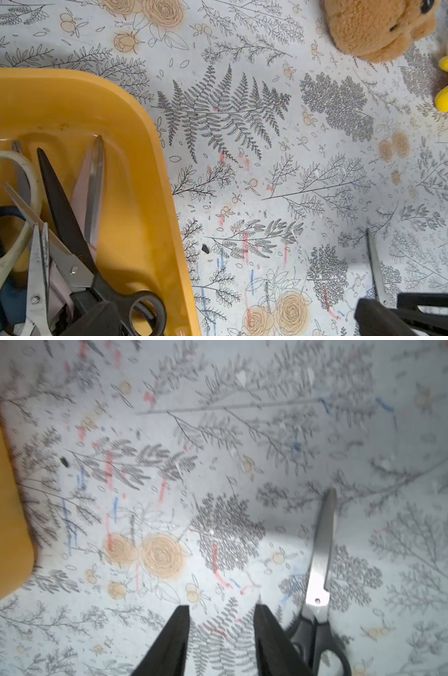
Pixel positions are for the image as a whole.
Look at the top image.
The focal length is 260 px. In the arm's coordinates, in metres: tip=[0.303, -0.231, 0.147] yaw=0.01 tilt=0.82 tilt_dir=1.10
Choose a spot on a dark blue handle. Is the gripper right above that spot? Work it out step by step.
Dark blue handle: pixel (6, 309)
Spot straight below the gripper: (179, 280)
Offset right in the image ≈ -0.092 m
Offset up in the image ≈ -0.015 m
Image right, in the arm's axes = (cos(yaw), sin(yaw)) = (cos(0.01), sin(0.01)) = (1.000, 0.010)
Image up, in the arm's axes = (-sin(yaw), cos(yaw)) = (-0.010, 1.000)
Move = offset right × image right + offset up × image up = -0.092 × (1.000, 0.010) + (-0.015) × (-0.010, 1.000) = (-0.092, -0.016) m
Goal = tip + move = (0.303, -0.231) + (-0.092, -0.016) = (0.211, -0.247) m
Length of the move = √((-0.092)² + (-0.016)²) = 0.093 m
Lined up (within 0.02 m)? 0.093 ≥ 0.02, so no
